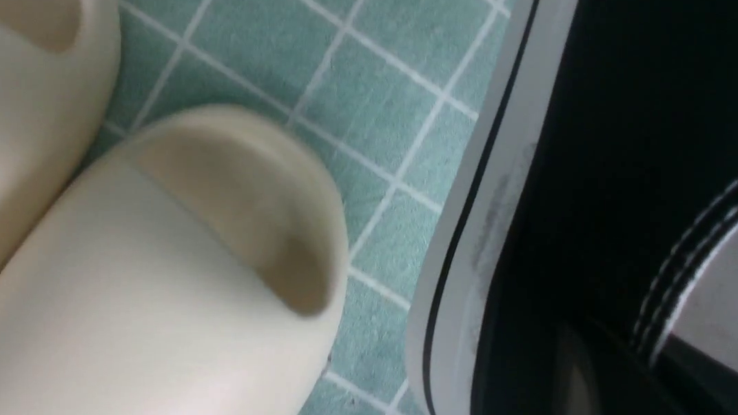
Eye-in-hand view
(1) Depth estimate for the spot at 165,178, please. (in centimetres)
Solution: 22 centimetres
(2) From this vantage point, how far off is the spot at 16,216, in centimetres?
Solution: 19 centimetres
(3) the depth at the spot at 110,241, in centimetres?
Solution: 18 centimetres
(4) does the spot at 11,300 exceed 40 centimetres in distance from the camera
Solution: no
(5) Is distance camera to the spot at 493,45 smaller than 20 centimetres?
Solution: no
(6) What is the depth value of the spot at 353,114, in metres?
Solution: 0.25 metres
